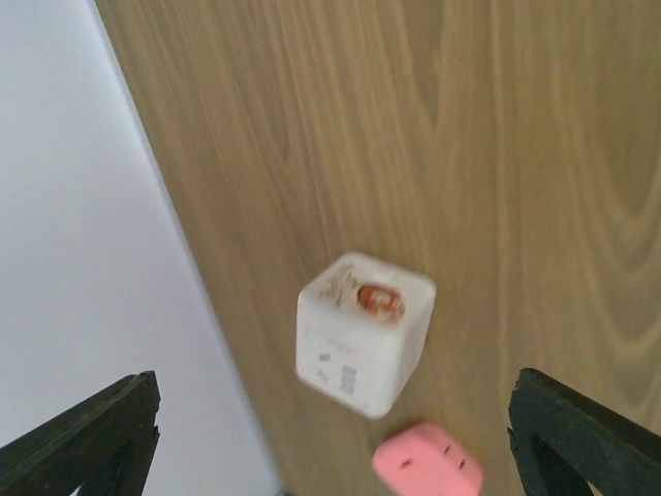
### Identify whichever of the wall at x=83, y=258 and point x=488, y=348 lies farther from the camera.
From the camera's viewpoint, the farther of the wall at x=83, y=258 and point x=488, y=348 is the wall at x=83, y=258.

### Identify whichever of point x=48, y=428 and the pink block at x=427, y=470 lies farther from the camera.
From the camera's viewpoint, the farther of point x=48, y=428 and the pink block at x=427, y=470 is the pink block at x=427, y=470.

### Identify whichever of point x=73, y=341 and the white cube at x=364, y=332 lies farther from the camera.
From the camera's viewpoint, the farther of point x=73, y=341 and the white cube at x=364, y=332 is point x=73, y=341.

### Identify whichever of point x=637, y=203 and point x=506, y=438 lies farther from the camera.
From the camera's viewpoint, the farther of point x=637, y=203 and point x=506, y=438 is point x=506, y=438.

### Identify whichever of point x=554, y=279 and point x=211, y=107 lies farther from the camera.
From the camera's viewpoint, the farther of point x=554, y=279 and point x=211, y=107 is point x=211, y=107.

